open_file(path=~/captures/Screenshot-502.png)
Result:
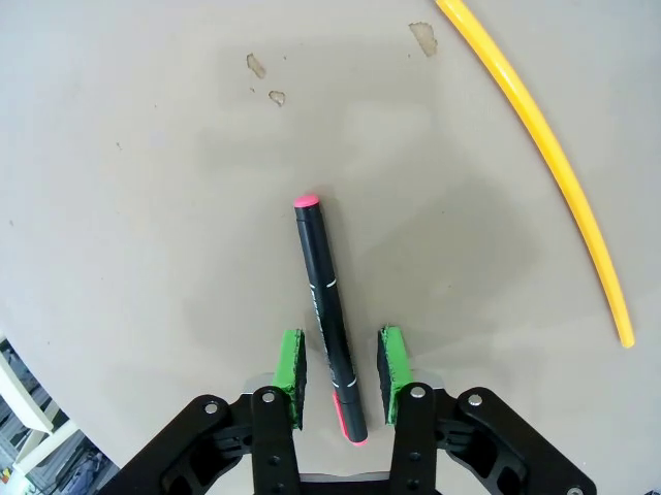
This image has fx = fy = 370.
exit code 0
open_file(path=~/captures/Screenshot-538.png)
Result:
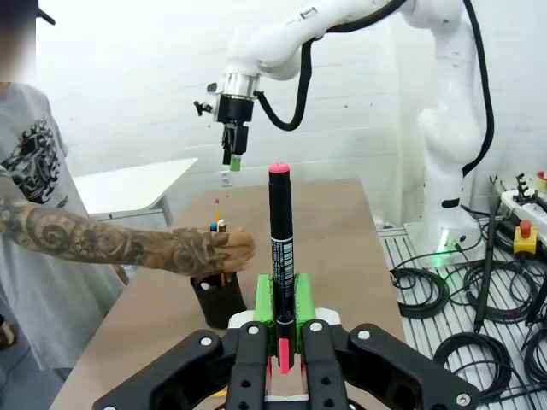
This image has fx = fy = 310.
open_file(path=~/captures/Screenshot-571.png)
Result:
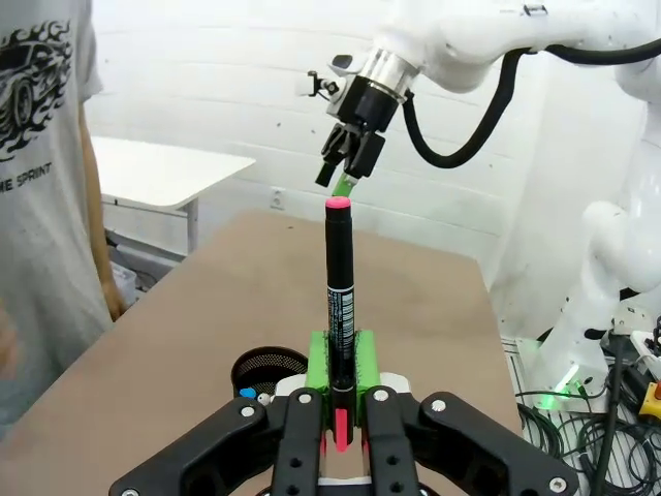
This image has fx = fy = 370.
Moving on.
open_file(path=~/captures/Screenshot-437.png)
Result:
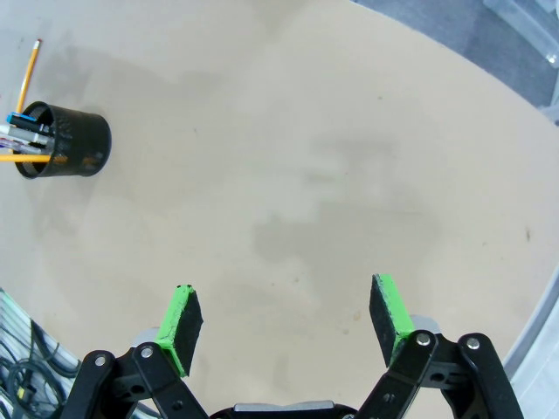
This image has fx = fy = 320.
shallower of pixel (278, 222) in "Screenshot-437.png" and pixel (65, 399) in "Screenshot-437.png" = pixel (278, 222) in "Screenshot-437.png"
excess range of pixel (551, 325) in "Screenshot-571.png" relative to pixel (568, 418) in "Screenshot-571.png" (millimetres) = 1180
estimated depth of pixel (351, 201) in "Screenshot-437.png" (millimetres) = 317
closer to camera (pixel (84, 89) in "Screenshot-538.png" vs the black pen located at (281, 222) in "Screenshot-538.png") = black pen located at (281, 222) in "Screenshot-538.png"
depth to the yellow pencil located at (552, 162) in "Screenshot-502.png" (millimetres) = 111
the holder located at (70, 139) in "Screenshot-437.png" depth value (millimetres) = 270
